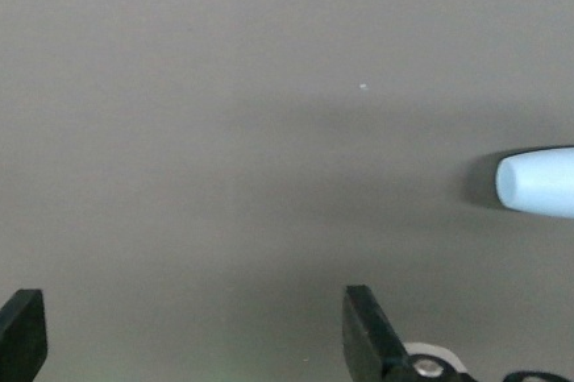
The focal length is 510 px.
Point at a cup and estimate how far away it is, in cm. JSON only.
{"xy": [569, 182], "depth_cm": 50.8}
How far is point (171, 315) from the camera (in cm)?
62.0
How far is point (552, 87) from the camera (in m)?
0.538
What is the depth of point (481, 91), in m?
0.539
